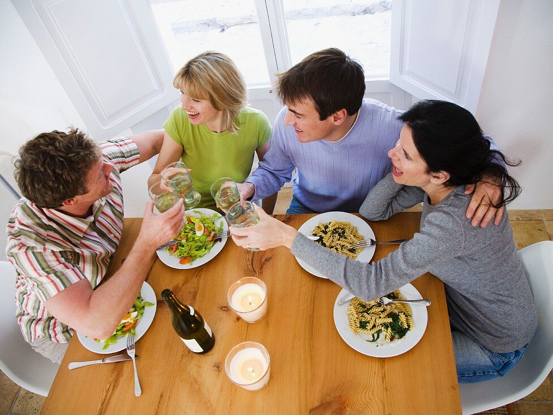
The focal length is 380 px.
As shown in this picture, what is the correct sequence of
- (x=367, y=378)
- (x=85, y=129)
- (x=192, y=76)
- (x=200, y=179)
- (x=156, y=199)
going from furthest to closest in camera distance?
(x=85, y=129) → (x=200, y=179) → (x=192, y=76) → (x=156, y=199) → (x=367, y=378)

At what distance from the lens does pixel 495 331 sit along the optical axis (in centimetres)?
129

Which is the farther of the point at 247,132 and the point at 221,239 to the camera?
the point at 247,132

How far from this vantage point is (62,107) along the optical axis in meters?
2.54

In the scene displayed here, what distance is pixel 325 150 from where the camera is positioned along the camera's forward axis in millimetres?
1757

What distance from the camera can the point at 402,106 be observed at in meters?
2.76

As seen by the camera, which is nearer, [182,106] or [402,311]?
[402,311]

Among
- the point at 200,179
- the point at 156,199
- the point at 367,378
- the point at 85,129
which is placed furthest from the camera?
the point at 85,129

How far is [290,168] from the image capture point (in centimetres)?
199

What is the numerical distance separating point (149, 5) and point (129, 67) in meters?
0.44

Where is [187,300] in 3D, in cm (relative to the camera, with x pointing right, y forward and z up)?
(-32, 137, -33)

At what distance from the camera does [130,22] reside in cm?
247

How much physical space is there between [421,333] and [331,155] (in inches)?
35.9

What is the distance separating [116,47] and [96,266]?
161cm

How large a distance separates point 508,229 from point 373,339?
57cm

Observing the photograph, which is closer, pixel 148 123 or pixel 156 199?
pixel 156 199

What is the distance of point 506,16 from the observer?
5.95 ft

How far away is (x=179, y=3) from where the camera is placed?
8.88ft

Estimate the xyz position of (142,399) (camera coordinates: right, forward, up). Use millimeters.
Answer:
(-403, 1153, -581)

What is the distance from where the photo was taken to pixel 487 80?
6.72 feet

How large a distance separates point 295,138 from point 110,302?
1.05 metres

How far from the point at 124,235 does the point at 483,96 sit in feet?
6.72

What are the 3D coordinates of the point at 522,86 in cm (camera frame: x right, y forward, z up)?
(135, 203, 66)
